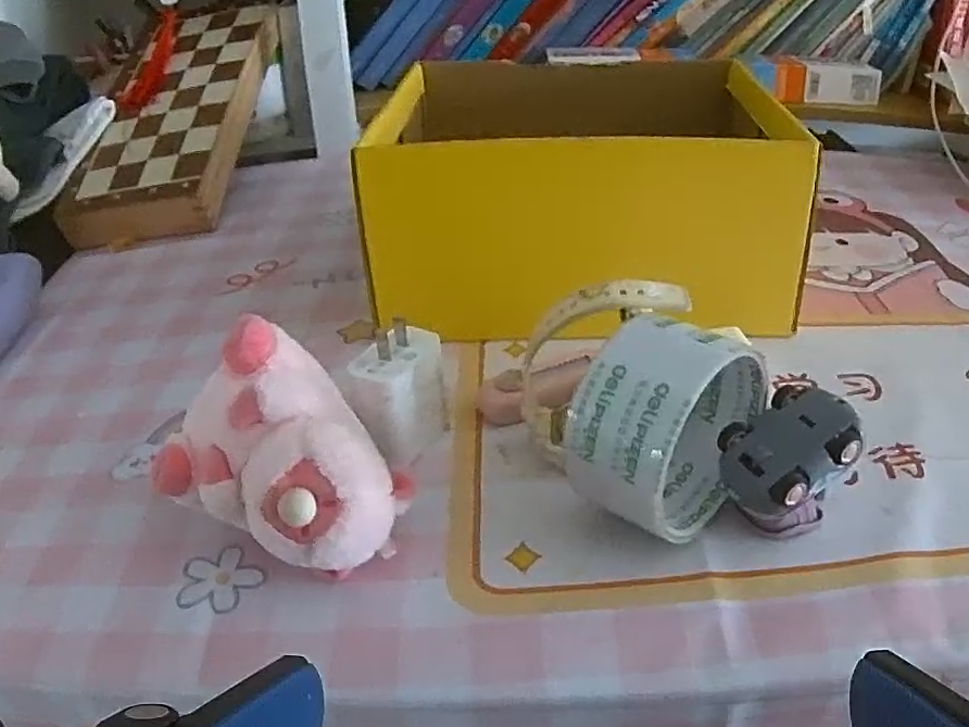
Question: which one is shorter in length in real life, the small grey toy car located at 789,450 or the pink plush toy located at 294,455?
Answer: the small grey toy car

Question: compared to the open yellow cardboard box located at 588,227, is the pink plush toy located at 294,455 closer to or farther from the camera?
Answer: closer

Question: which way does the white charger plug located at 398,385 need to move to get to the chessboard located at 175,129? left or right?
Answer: left

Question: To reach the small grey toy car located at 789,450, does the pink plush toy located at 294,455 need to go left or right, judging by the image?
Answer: right

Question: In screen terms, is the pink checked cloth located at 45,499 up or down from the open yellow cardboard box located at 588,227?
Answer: down

